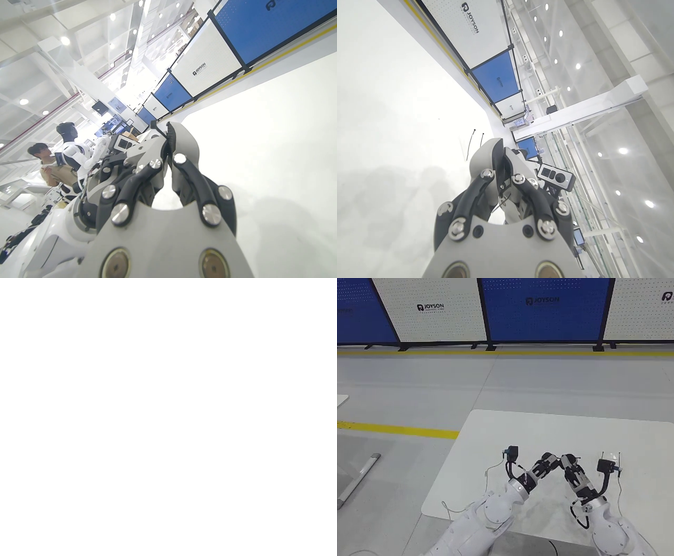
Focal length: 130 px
The 3D distance between the surface at <156, 56> and the surface at <195, 44> comes to 464 cm.
Comparing the surface at <263, 89> and the surface at <191, 95>, the smaller distance from the camera belongs to the surface at <263, 89>.
The camera sees the surface at <179, 264> at a depth of 4 cm.
In this photo, of the surface at <195, 44> and the surface at <252, 239>, the one closer to the camera is the surface at <252, 239>.
The range from the camera to the surface at <156, 56> is 606 cm.
Relative to the camera, the surface at <252, 65> sits at a depth of 193 cm.
distance from the surface at <191, 95> to the surface at <179, 264> is roughly 330 cm
The surface at <252, 65> lies at a distance from the surface at <252, 239> of about 248 cm.
